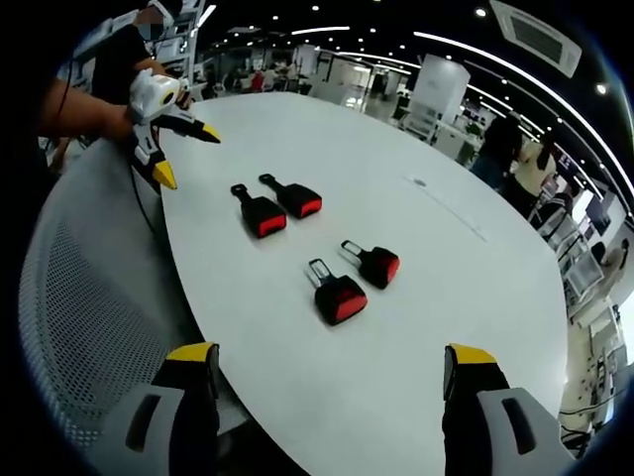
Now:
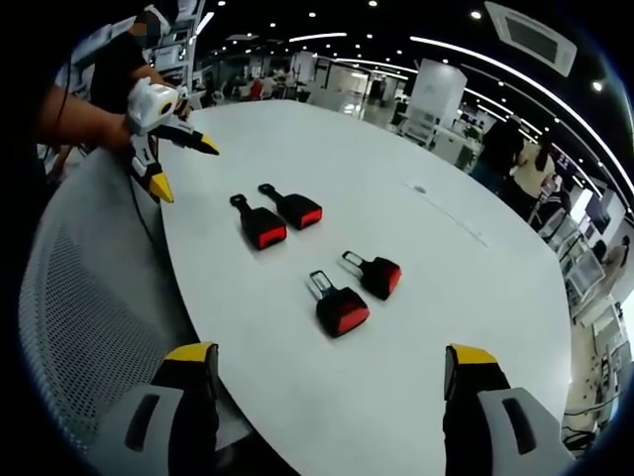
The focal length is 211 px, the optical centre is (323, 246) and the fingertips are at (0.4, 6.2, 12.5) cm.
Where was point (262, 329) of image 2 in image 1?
[261, 317]
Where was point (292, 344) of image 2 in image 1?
[291, 332]
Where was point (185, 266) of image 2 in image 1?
[186, 255]
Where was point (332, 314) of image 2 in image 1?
[330, 302]
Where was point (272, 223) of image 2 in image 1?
[273, 212]
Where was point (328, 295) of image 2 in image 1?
[326, 282]
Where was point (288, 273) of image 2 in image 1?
[288, 261]
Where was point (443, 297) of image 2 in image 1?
[441, 288]
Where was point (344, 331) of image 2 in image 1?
[342, 319]
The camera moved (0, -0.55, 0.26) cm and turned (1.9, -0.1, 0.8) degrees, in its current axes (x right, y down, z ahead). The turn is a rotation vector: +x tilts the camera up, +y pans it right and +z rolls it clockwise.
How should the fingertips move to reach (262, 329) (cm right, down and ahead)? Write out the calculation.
Same point in image 1: (261, 317)
Lens distortion: small
With the camera's turn undone = (261, 317) rotated by (-1.9, 0.1, -0.8) degrees = (262, 326)
Disparity in y = 326 - 329 = -3 px, too small to triangulate
Estimated depth ~ 22.6 cm
Right of the camera ~ -7.2 cm
Down from the camera ~ 9.7 cm
From the fingertips = (right, down, depth) - fingertips = (-7.2, 9.7, 22.6) - (0.4, 6.2, 12.5) = (-7.6, 3.5, 10.1) cm
Would the fingertips close on that exact spot? no
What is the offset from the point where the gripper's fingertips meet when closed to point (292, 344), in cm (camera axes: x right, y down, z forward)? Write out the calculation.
Same point in image 1: (291, 332)
Lens distortion: small
With the camera's turn undone = (291, 332) rotated by (-1.9, 0.1, -0.8) degrees = (292, 341)
Disparity in y = 341 - 344 = -3 px, too small to triangulate
Estimated depth ~ 22.1 cm
Right of the camera ~ -3.5 cm
Down from the camera ~ 11.2 cm
From the fingertips = (right, down, depth) - fingertips = (-3.5, 11.2, 22.1) - (0.4, 6.2, 12.5) = (-3.9, 5.0, 9.6) cm
Would the fingertips close on that exact spot? no
